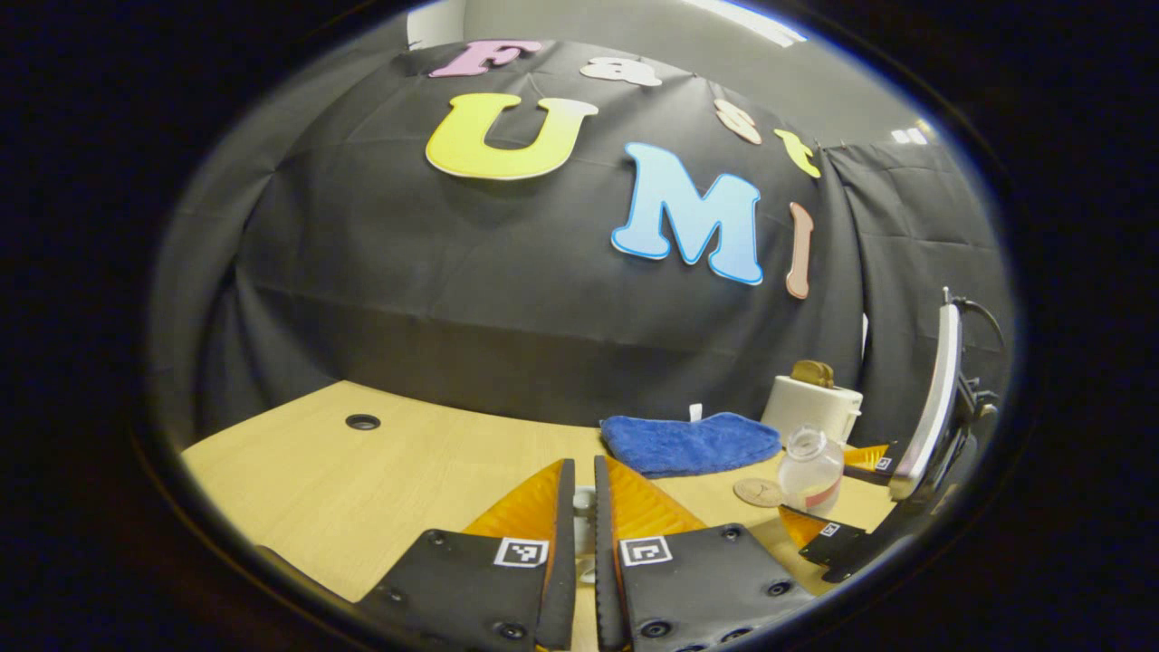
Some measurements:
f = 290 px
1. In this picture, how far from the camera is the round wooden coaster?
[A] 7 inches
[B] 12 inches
B
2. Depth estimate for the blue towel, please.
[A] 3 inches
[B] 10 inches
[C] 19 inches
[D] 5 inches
C
